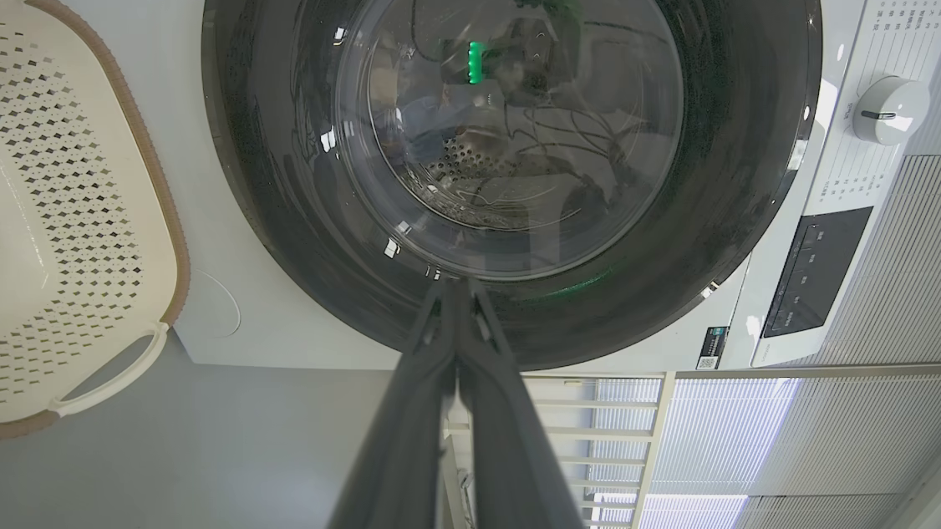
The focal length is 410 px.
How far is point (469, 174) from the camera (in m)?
0.385
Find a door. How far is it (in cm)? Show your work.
Pixel: (726, 177)
Edge pixels: (217, 148), (791, 148)
Apparent span = 791 − 217 = 574 px
Real span ≈ 44.5 cm
Depth = focal length × real span / apparent span = 410 × 44.5 / 574 = 31.8 cm
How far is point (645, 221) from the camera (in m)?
0.351
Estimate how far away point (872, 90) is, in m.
0.297
